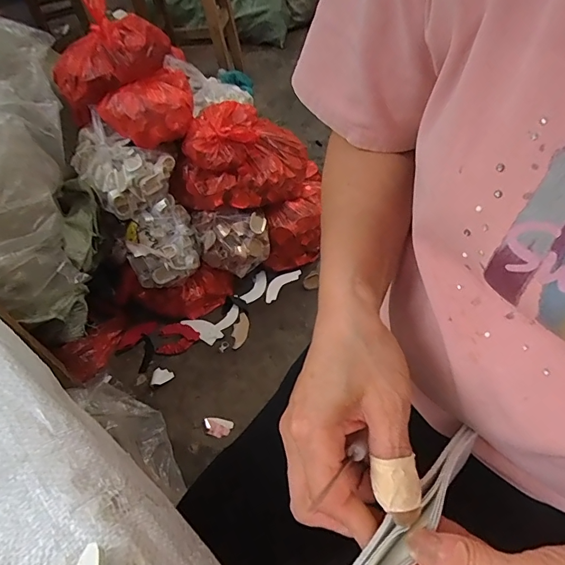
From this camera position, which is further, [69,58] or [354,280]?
[69,58]

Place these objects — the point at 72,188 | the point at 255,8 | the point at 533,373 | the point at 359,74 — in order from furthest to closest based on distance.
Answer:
the point at 255,8, the point at 72,188, the point at 359,74, the point at 533,373

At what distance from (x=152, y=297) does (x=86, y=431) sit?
2.890 ft

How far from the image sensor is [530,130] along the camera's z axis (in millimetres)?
172

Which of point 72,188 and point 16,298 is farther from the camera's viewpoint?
point 72,188

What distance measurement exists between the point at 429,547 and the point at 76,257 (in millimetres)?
935

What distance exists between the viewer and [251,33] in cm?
226.1

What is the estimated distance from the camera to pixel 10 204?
2.598ft

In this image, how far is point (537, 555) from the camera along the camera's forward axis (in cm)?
16.6

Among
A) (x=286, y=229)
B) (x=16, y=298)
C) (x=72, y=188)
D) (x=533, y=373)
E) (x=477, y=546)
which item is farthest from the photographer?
(x=286, y=229)

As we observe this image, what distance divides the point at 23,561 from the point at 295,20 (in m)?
2.663

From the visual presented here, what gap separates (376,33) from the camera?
23.5 centimetres

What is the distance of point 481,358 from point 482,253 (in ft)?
0.204

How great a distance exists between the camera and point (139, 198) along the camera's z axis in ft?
3.227

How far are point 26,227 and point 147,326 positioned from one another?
0.403 m

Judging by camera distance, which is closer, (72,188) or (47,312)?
(47,312)

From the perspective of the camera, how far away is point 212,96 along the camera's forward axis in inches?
42.95

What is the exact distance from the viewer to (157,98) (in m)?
0.950

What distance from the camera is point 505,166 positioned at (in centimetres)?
18.3

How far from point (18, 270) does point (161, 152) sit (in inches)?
16.40

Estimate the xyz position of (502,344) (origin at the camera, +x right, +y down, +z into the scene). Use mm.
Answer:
(118, 33, 223)

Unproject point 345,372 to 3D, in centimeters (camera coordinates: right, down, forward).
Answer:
(3.1, 4.5, 20.8)

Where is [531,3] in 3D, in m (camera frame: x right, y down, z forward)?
(0.096, -0.108, 0.161)
